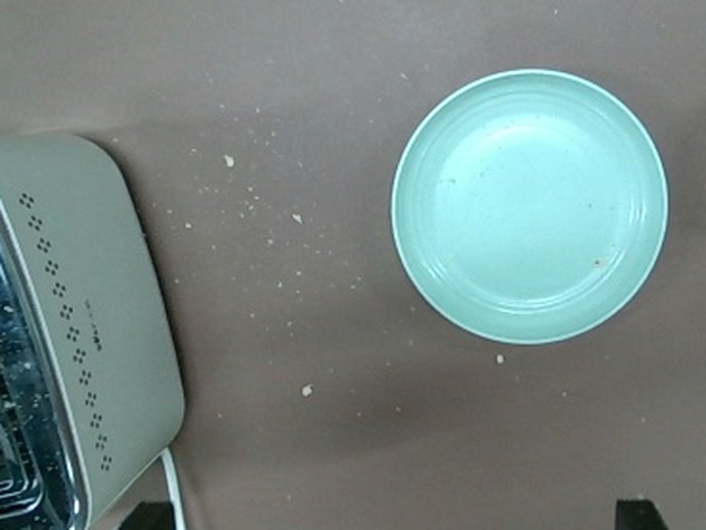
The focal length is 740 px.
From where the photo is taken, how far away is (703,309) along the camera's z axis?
539mm

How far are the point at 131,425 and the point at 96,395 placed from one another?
0.150ft

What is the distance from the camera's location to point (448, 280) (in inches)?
21.64

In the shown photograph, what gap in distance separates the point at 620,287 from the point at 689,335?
74mm

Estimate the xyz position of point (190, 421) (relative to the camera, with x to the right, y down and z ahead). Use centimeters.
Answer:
(-12.5, 12.2, 60.3)

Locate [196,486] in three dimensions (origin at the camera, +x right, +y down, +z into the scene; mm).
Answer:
(-122, 175, 612)

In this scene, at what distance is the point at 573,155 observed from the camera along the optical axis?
1.722 feet

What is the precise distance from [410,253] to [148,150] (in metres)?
0.210

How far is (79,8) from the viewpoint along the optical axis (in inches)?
21.91

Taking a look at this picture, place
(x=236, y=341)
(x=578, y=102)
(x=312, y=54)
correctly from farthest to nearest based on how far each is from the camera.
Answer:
(x=236, y=341) → (x=312, y=54) → (x=578, y=102)

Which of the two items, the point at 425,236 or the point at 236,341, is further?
the point at 236,341

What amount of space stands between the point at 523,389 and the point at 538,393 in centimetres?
1.2

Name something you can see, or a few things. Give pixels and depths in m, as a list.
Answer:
- pale green plate (527,205): 0.537 m

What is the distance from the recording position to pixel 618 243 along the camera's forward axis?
529 millimetres

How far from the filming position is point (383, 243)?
56.0 centimetres

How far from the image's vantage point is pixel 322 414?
58.9 centimetres

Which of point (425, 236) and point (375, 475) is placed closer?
point (425, 236)

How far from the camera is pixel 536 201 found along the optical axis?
1.757ft
